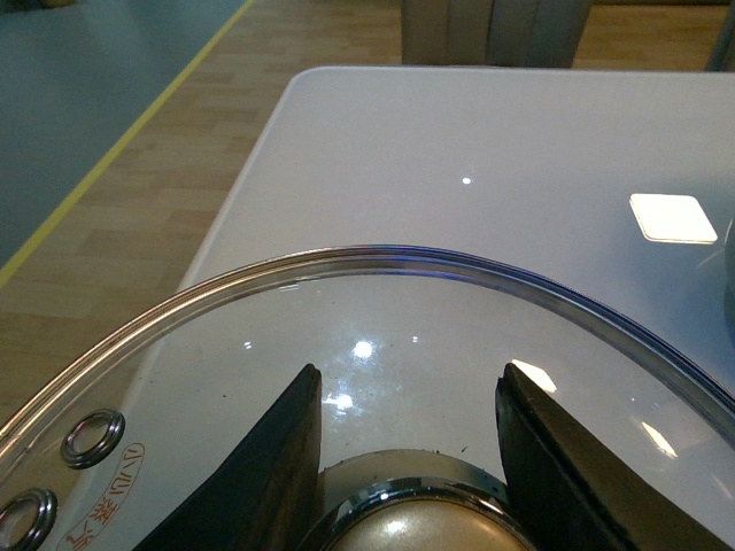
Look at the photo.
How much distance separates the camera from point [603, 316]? approx. 6.3 inches
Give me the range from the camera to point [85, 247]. approx. 59.5 inches
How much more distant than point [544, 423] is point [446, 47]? approx. 48.0 inches
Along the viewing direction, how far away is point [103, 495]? approx. 5.3 inches
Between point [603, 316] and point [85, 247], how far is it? approx. 66.7 inches
